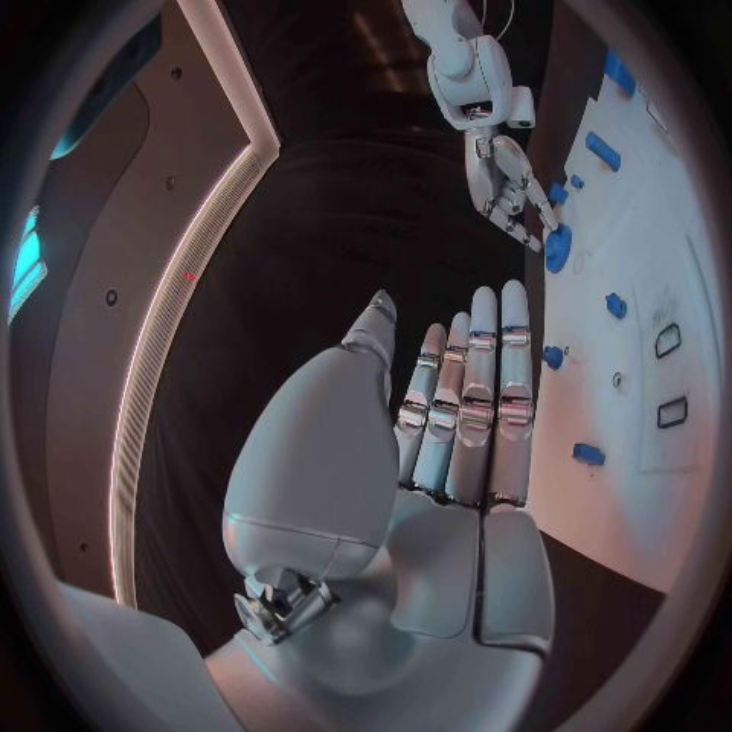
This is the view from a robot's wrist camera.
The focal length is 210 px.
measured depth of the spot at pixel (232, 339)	724 mm
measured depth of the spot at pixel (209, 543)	500 mm
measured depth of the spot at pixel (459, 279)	581 mm
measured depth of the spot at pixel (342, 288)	670 mm
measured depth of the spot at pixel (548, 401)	190 mm
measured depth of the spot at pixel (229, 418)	625 mm
